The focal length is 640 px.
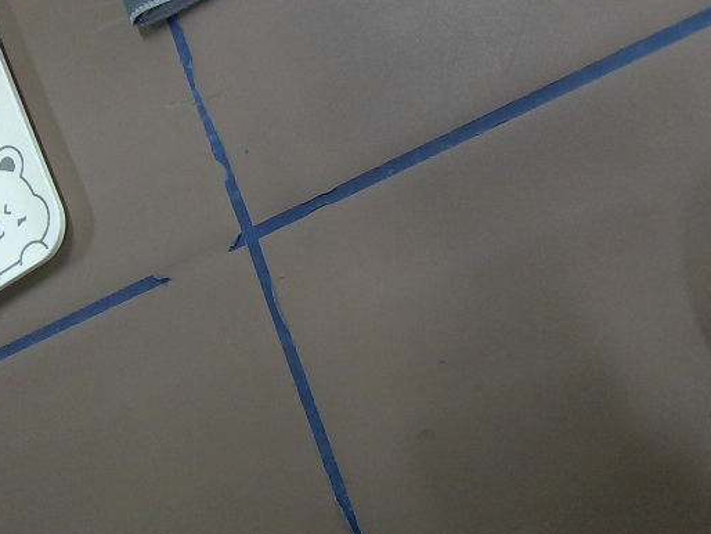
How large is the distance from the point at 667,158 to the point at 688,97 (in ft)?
0.121

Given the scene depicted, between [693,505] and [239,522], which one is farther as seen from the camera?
[239,522]

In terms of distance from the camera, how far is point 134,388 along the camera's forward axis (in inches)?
19.35

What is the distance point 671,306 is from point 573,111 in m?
0.130

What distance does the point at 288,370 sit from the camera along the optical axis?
45.0 cm

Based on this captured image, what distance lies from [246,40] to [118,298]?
21.8 cm

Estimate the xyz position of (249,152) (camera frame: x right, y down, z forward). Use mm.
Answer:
(-76, -83, 461)

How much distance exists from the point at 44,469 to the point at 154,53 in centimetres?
34.1

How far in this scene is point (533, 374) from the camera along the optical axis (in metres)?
0.397

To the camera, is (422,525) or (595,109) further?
(422,525)

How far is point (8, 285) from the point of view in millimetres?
531

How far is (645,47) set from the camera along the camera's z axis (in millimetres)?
377

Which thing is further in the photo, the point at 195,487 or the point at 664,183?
the point at 195,487

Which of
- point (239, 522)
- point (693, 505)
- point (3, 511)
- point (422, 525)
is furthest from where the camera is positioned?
point (3, 511)

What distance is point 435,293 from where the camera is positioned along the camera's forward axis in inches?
16.42

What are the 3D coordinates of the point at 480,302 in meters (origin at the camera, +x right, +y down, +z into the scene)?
(0.080, 0.022, 0.408)

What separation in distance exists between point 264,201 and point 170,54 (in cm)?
13.9

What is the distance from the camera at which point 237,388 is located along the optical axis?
463 mm

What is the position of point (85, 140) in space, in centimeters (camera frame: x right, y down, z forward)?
(-21.5, -10.1, 50.8)

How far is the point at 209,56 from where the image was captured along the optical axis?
0.472 m

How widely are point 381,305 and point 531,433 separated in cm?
12.4

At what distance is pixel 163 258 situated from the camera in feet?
1.588

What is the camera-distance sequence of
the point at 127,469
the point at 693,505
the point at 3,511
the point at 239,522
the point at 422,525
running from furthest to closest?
the point at 3,511, the point at 127,469, the point at 239,522, the point at 422,525, the point at 693,505
